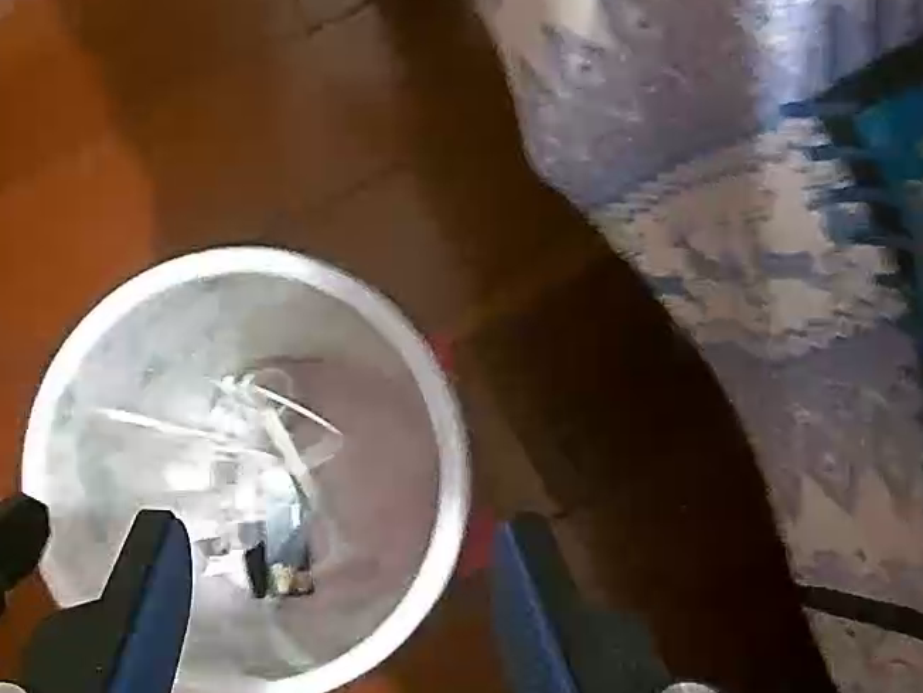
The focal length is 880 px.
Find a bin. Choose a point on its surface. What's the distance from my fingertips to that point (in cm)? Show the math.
Where the fingertips would meet: at (338, 566), depth ≈ 12.9 cm
Bin: at (132, 380), depth ≈ 40.6 cm
Forward = object depth - fingertip depth = 40.6 - 12.9 = 27.7 cm
Right of the fingertips ≈ -9.5 cm
Down from the fingertips ≈ -1.0 cm
Total distance = √(forward² + right² + down²) = √(27.7² + (-9.5)² + (-1.0)²) = 29.3 cm
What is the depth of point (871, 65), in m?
0.127
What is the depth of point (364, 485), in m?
0.482
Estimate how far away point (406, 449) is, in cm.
47.4
